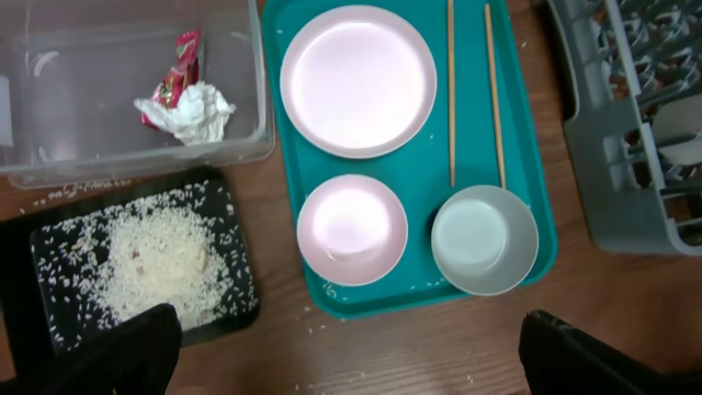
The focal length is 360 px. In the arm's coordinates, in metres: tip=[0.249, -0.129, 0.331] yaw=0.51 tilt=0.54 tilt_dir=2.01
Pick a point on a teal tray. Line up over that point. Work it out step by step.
Teal tray: at (422, 192)
Where the gripper would land: (339, 249)
Gap right in the picture ≈ 0.102 m
Gap up in the picture ≈ 0.069 m
Picture right, in the arm's axes = (cos(yaw), sin(yaw)) = (cos(0.51), sin(0.51)) = (0.873, 0.488)
Picture up, in the arm's axes = (-sin(yaw), cos(yaw)) = (-0.488, 0.873)
Move = gap right × picture right + gap up × picture up = 0.102 × (0.873, 0.488) + 0.069 × (-0.488, 0.873) = (0.055, 0.110) m
Target = tip + move = (0.249, -0.129) + (0.055, 0.110) = (0.304, -0.019) m
Distance to move = √(0.055² + 0.110²) = 0.123 m
Lined up to begin with (within 0.02 m)? 0.123 ≥ 0.02, so no
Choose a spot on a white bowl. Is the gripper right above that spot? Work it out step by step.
White bowl: at (351, 228)
Where the gripper would land: (339, 249)
Gap right in the picture ≈ 0.014 m
Gap up in the picture ≈ 0.024 m
Picture right, in the arm's axes = (cos(yaw), sin(yaw)) = (cos(0.51), sin(0.51)) = (0.873, 0.488)
Picture up, in the arm's axes = (-sin(yaw), cos(yaw)) = (-0.488, 0.873)
Move = gap right × picture right + gap up × picture up = 0.014 × (0.873, 0.488) + 0.024 × (-0.488, 0.873) = (0.001, 0.028) m
Target = tip + move = (0.249, -0.129) + (0.001, 0.028) = (0.250, -0.101) m
Distance to move = √(0.001² + 0.028²) = 0.028 m
Lined up (within 0.02 m)? 0.028 ≥ 0.02, so no
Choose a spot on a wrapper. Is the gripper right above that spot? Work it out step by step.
Wrapper: at (174, 86)
Where the gripper would land: (339, 249)
Gap right in the picture ≈ -0.182 m
Gap up in the picture ≈ 0.178 m
Picture right, in the arm's axes = (cos(yaw), sin(yaw)) = (cos(0.51), sin(0.51)) = (0.873, 0.488)
Picture up, in the arm's axes = (-sin(yaw), cos(yaw)) = (-0.488, 0.873)
Move = gap right × picture right + gap up × picture up = -0.182 × (0.873, 0.488) + 0.178 × (-0.488, 0.873) = (-0.246, 0.067) m
Target = tip + move = (0.249, -0.129) + (-0.246, 0.067) = (0.003, -0.062) m
Distance to move = √((-0.246)² + 0.067²) = 0.255 m
Lined up (within 0.02 m)? 0.255 ≥ 0.02, so no
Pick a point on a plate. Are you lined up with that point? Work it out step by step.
Plate: at (357, 80)
Where the gripper would land: (339, 249)
Gap right in the picture ≈ 0.019 m
Gap up in the picture ≈ 0.206 m
Picture right, in the arm's axes = (cos(yaw), sin(yaw)) = (cos(0.51), sin(0.51)) = (0.873, 0.488)
Picture up, in the arm's axes = (-sin(yaw), cos(yaw)) = (-0.488, 0.873)
Move = gap right × picture right + gap up × picture up = 0.019 × (0.873, 0.488) + 0.206 × (-0.488, 0.873) = (-0.084, 0.189) m
Target = tip + move = (0.249, -0.129) + (-0.084, 0.189) = (0.165, 0.060) m
Distance to move = √((-0.084)² + 0.189²) = 0.207 m
Lined up (within 0.02 m)? 0.207 ≥ 0.02, so no
